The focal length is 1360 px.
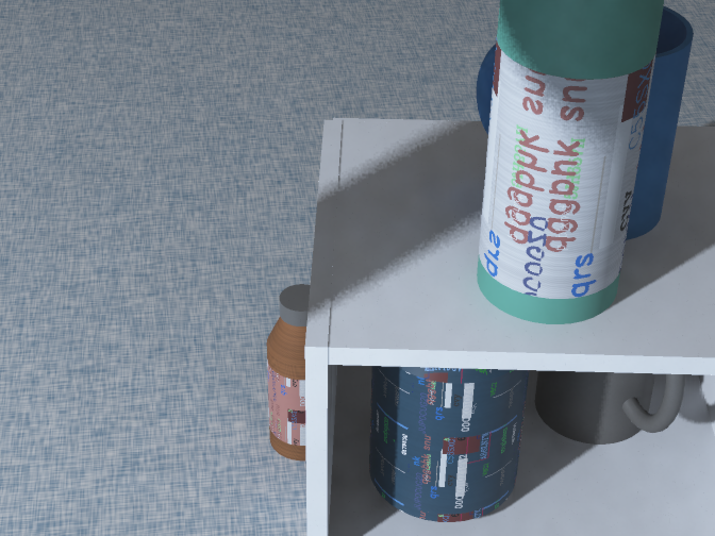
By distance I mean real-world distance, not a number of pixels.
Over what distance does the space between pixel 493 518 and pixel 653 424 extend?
10.0 cm

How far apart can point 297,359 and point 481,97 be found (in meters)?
0.29

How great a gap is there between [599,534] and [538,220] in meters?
0.20

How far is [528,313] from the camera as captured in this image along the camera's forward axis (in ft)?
2.06

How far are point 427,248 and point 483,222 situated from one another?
0.173 feet

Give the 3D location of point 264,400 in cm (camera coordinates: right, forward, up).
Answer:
(-7.0, 102.1, -10.0)

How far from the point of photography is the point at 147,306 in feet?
3.64

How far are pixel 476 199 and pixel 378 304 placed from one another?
0.342ft

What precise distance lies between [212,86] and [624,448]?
0.76m

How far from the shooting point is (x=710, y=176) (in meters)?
0.73

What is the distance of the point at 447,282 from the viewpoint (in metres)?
0.65

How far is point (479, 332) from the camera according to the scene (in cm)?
62.4

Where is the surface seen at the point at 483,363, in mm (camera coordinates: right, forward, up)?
(57, 617, -43)

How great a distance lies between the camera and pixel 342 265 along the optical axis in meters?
0.66

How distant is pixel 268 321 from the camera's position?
109.7 cm

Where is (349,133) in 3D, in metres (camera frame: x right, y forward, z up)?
(-0.004, 0.764, 0.076)

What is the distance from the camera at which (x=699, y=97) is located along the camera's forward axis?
1403 mm

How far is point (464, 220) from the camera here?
27.40 inches

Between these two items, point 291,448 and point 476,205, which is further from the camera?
point 291,448
